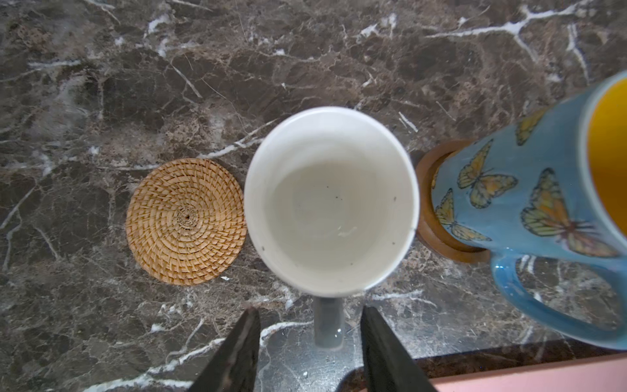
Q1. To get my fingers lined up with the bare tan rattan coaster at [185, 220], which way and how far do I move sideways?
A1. Left: 111 millimetres

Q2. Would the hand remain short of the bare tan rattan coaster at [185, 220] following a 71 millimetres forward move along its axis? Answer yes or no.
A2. Yes

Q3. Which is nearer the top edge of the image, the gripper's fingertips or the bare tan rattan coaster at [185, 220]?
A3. The bare tan rattan coaster at [185, 220]

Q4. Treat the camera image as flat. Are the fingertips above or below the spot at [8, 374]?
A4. Above

